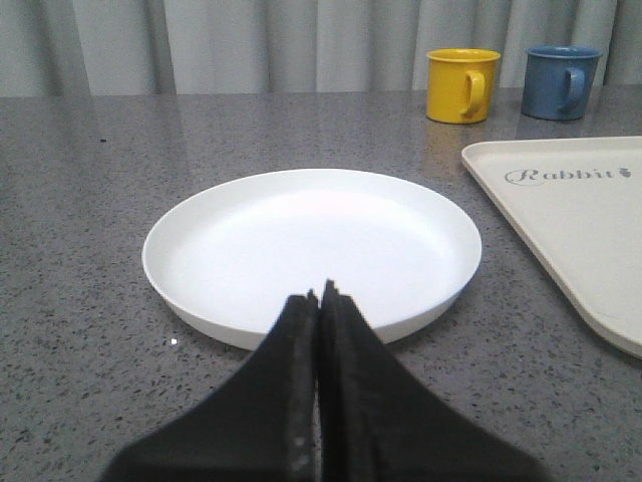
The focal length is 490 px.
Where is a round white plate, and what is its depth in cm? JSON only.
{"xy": [310, 252], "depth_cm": 29.8}
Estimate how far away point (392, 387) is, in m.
0.078
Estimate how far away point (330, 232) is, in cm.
31.9
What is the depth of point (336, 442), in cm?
8.2
